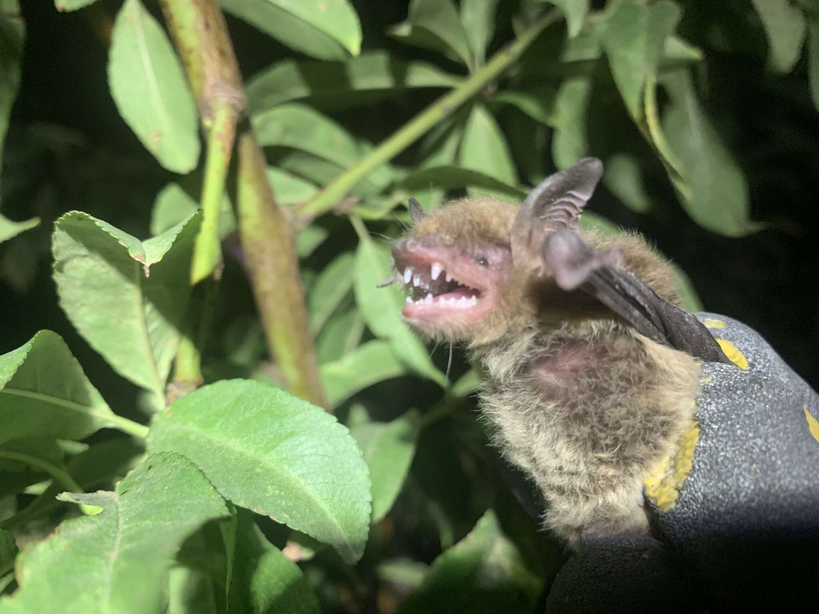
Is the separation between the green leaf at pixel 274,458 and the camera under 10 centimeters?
Yep
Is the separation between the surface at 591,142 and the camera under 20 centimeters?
Yep
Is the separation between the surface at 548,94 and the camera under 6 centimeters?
Nope
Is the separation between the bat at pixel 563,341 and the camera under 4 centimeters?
Nope
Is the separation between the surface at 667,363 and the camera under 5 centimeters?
Nope
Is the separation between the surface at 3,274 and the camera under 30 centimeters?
Yep
